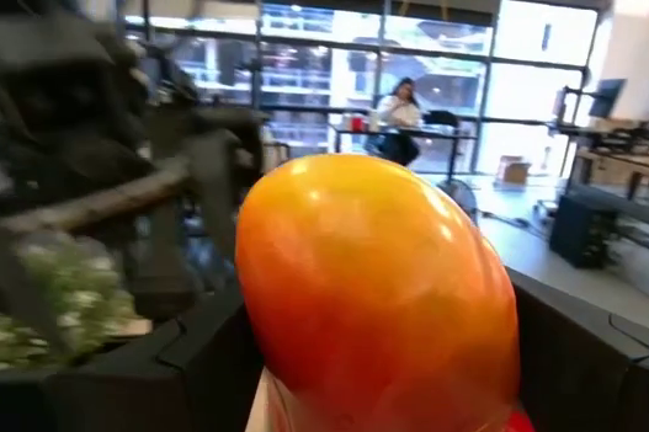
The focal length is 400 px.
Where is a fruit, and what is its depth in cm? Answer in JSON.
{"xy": [377, 296], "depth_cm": 7.5}
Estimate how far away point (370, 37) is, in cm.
441.0
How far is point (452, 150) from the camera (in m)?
4.407
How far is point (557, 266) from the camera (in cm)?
311.5
